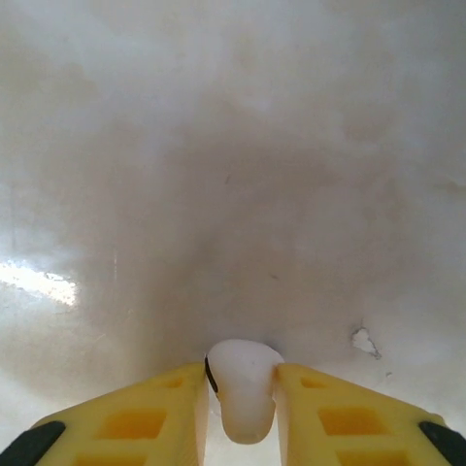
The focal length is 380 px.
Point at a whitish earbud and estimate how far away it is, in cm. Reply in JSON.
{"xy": [241, 396], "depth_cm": 8.8}
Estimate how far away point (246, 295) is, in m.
0.092
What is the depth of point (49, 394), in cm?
9.2
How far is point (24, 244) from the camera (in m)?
0.081
